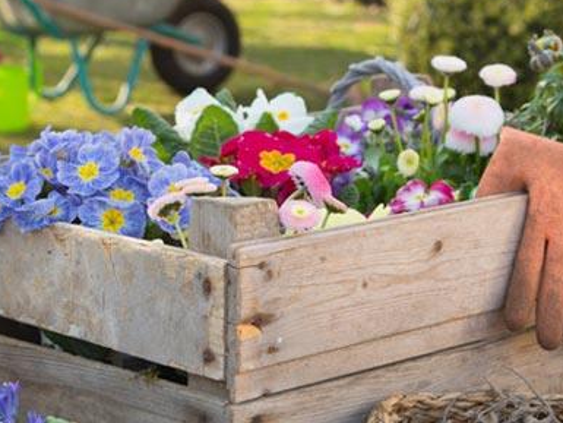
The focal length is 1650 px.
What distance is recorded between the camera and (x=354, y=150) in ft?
11.5

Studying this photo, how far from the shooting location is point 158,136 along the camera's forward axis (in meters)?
3.43

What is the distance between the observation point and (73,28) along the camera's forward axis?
26.7 ft

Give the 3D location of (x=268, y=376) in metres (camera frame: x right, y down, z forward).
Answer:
(-0.02, 0.28, 2.78)

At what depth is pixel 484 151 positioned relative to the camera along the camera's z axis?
3410mm

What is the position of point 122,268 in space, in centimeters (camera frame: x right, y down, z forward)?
(-28, 10, 286)

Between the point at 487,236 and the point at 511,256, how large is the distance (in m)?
0.09

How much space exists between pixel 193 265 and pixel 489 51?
5.91 metres

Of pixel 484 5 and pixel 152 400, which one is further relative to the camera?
pixel 484 5

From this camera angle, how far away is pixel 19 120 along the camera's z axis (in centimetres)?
796

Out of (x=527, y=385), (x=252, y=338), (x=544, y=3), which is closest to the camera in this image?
(x=252, y=338)

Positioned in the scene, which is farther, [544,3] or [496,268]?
[544,3]

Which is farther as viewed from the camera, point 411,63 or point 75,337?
point 411,63

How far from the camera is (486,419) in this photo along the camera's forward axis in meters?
2.87

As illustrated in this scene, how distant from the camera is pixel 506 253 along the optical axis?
10.3 feet

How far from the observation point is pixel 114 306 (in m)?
2.89

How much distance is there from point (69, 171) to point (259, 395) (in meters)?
0.58

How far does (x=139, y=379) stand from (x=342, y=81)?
1.28 m

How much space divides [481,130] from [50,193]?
894mm

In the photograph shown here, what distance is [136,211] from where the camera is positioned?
118 inches

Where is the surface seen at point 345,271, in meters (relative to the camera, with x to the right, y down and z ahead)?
(0.11, 0.10, 2.84)

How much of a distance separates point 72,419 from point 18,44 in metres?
9.31

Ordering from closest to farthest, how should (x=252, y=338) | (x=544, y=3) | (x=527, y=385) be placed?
(x=252, y=338), (x=527, y=385), (x=544, y=3)
